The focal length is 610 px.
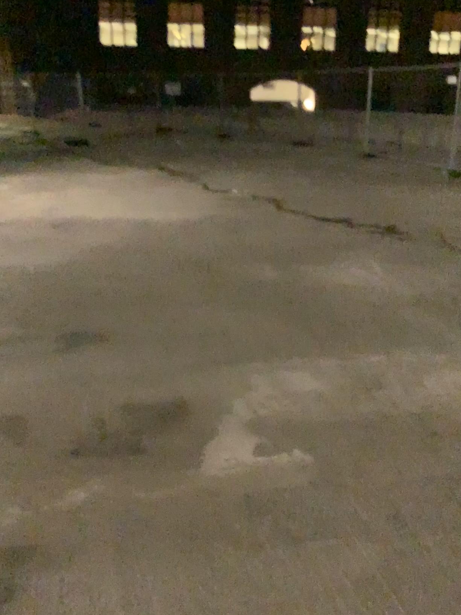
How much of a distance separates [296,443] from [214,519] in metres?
0.61

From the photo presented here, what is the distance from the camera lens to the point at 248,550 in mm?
1900

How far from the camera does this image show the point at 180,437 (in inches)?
101

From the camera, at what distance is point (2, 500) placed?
211 cm

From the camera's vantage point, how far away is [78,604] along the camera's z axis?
5.50 feet

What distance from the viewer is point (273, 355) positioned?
3409 mm

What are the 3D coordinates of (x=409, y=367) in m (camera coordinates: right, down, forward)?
(0.97, 0.32, 3.29)

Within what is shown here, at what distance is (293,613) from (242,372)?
1612 millimetres

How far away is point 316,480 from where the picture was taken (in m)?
2.28

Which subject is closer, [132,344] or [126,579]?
[126,579]

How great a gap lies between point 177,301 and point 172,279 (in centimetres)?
58

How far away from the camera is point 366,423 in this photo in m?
2.69

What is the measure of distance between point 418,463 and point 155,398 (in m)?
1.23

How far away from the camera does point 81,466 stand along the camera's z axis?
7.64ft

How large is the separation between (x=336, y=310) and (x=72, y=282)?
2040mm

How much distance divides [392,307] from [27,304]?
2.55 meters

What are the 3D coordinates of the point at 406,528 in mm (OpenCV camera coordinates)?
(587, 735, 2008)

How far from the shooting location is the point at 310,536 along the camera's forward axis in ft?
6.45

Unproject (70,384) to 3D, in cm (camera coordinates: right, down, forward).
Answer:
(-80, 38, 300)
